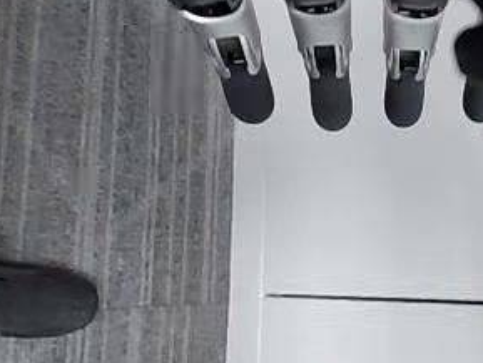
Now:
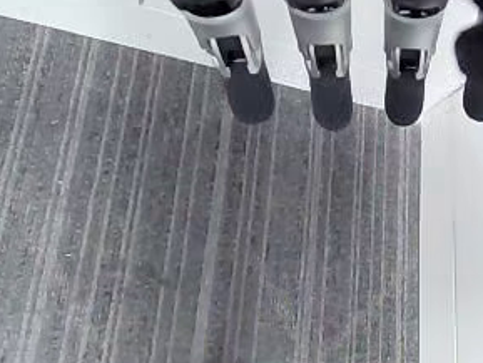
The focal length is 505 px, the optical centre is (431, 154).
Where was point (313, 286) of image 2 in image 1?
[99, 154]
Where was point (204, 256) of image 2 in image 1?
out of view
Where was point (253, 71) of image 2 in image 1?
on the gripper
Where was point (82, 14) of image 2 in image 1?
out of view
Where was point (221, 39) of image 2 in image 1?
on the gripper
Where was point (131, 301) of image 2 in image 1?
out of view
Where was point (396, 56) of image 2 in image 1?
on the gripper
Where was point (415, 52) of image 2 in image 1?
on the gripper
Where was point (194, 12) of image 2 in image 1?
on the gripper
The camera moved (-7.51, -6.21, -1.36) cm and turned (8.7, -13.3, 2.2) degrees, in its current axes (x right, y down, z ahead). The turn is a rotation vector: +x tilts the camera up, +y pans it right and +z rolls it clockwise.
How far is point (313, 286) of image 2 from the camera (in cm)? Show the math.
Match in image 1: (99, 154)
Lens distortion: small
With the camera's turn undone = (99, 154) rotated by (-8.7, 13.3, -2.2) degrees = (246, 237)
Shift in x = 246 - 313 = -67 px
Pixels from centre = 246 - 431 = -185 px
Depth = (focal length * move right - pixels from centre * move ahead) / shift = (505 * (-7.51) - (-185) * (-1.36)) / (-67) = (-3792.55 - 251.6) / (-67) = -4044.15 / (-67) = 60.4 cm
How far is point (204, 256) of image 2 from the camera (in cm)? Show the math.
Match in image 1: out of view, so can't triangulate
Estimated depth ≈ 57.5 cm
